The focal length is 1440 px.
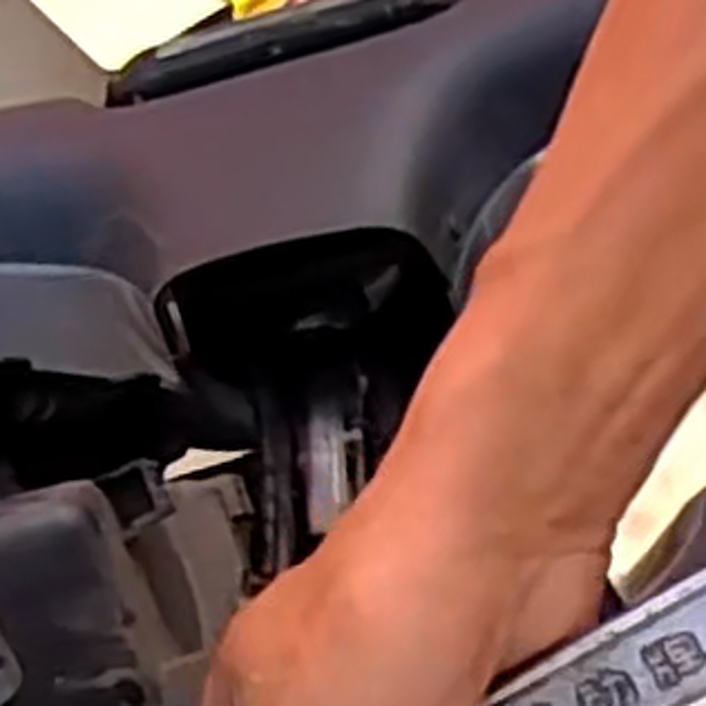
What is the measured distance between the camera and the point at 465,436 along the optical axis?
12.50 inches

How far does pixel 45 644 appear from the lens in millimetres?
408

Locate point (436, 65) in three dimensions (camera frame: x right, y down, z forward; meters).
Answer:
(0.035, -0.123, 0.626)

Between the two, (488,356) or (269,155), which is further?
(269,155)

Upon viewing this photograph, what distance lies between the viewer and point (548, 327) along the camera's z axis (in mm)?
321

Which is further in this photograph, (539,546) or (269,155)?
(269,155)

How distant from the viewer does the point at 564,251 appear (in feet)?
1.061

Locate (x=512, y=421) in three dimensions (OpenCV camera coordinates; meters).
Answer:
(0.034, 0.015, 0.317)

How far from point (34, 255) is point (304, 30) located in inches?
6.41

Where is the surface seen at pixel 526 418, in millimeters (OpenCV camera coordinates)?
(37, 14, 319)

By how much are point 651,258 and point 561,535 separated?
0.065 metres

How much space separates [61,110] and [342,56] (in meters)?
0.139

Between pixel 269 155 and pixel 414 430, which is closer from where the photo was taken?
pixel 414 430

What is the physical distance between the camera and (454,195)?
602 mm

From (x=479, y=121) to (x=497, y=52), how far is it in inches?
1.27

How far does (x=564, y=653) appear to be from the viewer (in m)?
0.337

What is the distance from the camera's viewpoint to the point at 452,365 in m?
0.324

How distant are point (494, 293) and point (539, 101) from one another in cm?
30.7

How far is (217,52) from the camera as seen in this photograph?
0.660 m

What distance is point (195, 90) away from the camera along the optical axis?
65.8cm
